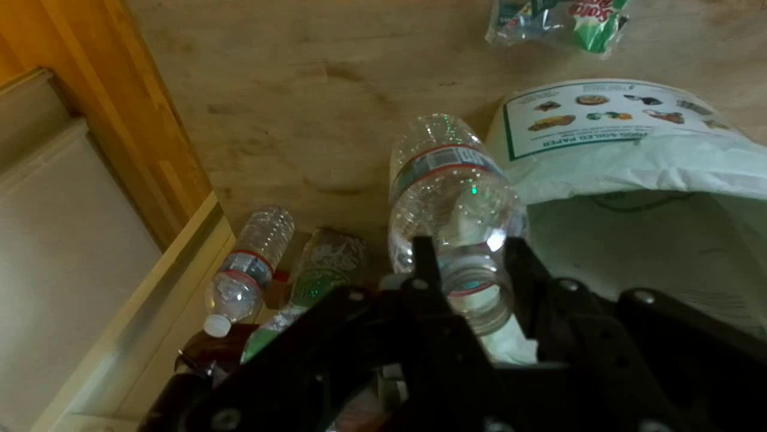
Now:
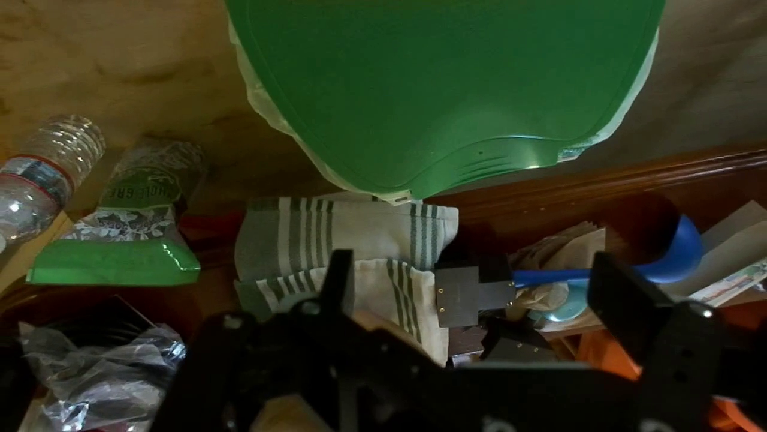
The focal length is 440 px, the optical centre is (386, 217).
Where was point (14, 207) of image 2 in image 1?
[239, 297]
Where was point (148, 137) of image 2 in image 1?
[329, 230]
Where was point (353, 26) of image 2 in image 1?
hidden
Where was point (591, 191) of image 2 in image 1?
hidden
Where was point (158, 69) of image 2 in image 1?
[349, 187]
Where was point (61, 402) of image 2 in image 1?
out of view
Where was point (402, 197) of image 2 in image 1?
hidden
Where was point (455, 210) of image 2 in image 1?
hidden
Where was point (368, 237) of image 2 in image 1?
hidden
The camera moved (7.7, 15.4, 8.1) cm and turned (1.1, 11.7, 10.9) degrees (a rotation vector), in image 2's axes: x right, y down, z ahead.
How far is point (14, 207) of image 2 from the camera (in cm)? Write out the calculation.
In image 1: (239, 297)
Lens distortion: small
Without the rotation = (239, 297) rotated by (-1.1, -11.7, -10.9) degrees = (151, 352)
Shift in y = 352 - 207 = 145 px
Pixels from centre = 352 - 217 = 135 px
Depth = (focal length * move down - pixels from centre * move ahead) / shift = (440 * 15.4 - 135 * 8.1) / 145 = (6776 - 1093.5) / 145 = 5682.5 / 145 = 39.2 cm
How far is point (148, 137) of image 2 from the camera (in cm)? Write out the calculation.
In image 1: (329, 230)
Lens distortion: small
Without the rotation = (329, 230) rotated by (-1.1, -11.7, -10.9) degrees = (239, 259)
Shift in y = 259 - 137 = 122 px
Pixels from centre = 259 - 217 = 42 px
Depth = (focal length * move down - pixels from centre * move ahead) / shift = (440 * 15.4 - 42 * 8.1) / 122 = (6776 - 340.2) / 122 = 6435.8 / 122 = 52.8 cm
